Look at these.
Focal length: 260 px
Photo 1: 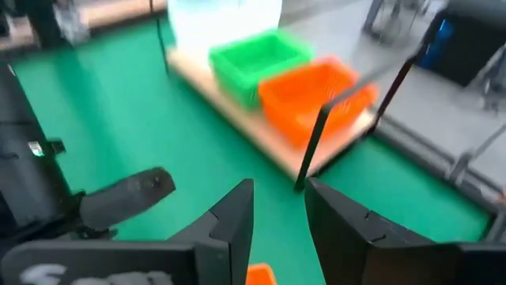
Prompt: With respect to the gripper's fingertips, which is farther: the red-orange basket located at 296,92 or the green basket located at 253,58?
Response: the green basket

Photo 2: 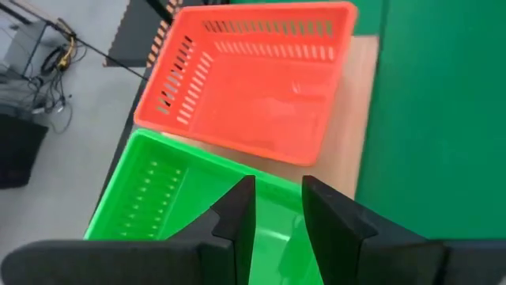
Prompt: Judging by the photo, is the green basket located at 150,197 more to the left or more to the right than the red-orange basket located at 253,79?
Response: left

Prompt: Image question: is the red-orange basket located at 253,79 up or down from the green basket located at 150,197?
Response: up

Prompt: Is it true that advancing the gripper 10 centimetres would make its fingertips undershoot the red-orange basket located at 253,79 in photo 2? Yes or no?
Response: yes

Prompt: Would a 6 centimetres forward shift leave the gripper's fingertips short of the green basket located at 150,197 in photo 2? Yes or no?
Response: yes

